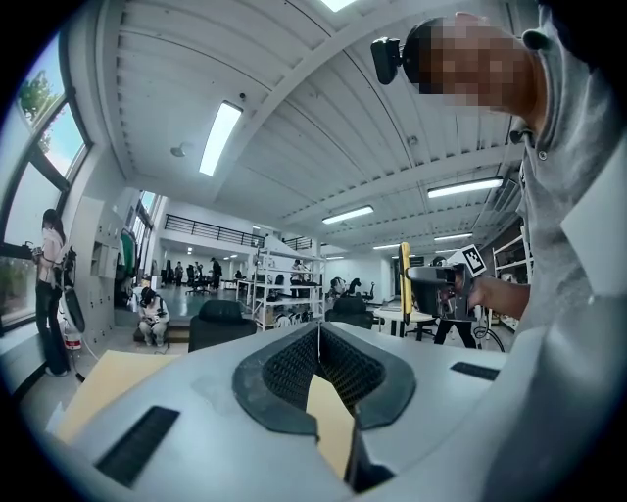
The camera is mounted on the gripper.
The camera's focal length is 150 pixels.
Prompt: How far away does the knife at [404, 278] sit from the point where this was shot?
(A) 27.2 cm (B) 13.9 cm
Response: A

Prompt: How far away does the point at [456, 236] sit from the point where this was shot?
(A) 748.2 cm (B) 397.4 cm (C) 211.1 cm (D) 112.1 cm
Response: B

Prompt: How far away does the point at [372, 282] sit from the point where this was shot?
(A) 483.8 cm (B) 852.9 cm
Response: A

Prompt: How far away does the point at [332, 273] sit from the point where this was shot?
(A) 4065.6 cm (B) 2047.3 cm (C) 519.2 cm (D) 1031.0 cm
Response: C

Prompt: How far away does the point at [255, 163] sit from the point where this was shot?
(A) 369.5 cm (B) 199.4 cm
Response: B

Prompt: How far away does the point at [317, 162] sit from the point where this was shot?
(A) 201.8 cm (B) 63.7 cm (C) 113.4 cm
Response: A

